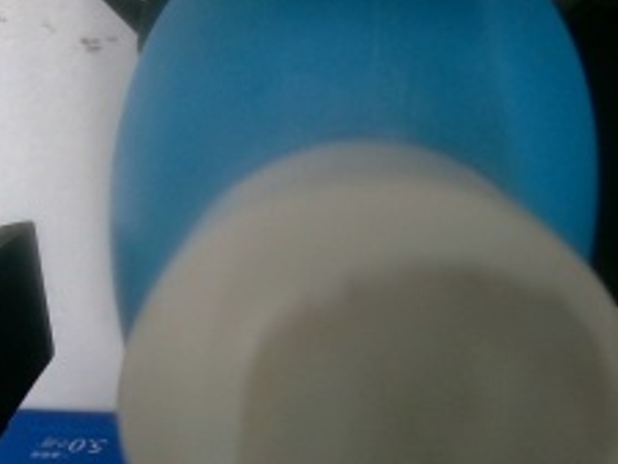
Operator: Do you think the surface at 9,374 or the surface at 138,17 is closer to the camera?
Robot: the surface at 9,374
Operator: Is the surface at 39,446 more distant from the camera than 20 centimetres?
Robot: yes
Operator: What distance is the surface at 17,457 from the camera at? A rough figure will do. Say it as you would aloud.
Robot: twenty-eight centimetres
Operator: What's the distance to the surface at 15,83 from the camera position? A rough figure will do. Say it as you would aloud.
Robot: twenty-six centimetres
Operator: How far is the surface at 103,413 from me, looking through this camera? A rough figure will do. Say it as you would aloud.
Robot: thirty-one centimetres
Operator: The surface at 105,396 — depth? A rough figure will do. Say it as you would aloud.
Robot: thirty-one centimetres
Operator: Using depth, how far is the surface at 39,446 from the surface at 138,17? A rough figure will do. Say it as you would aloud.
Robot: twenty-five centimetres
